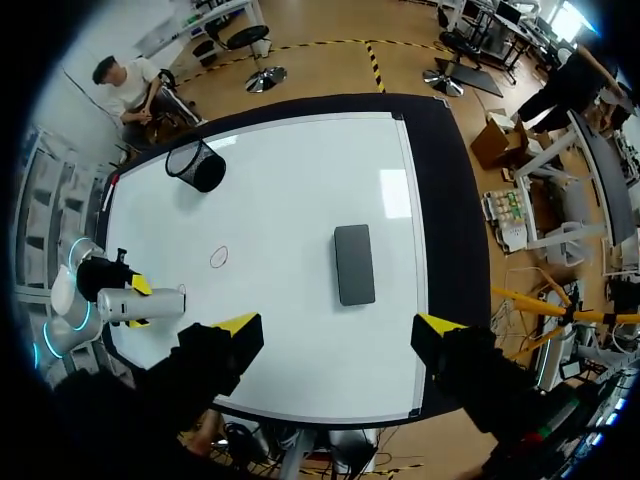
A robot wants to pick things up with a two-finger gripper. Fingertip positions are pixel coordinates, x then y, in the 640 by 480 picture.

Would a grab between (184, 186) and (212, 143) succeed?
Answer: Yes

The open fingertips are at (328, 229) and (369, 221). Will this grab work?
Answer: No

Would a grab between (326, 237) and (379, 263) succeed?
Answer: Yes

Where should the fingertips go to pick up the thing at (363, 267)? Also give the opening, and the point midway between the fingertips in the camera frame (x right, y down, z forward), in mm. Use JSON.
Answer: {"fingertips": [[330, 267], [377, 262]], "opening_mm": 71, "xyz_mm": [31, 36, 312]}

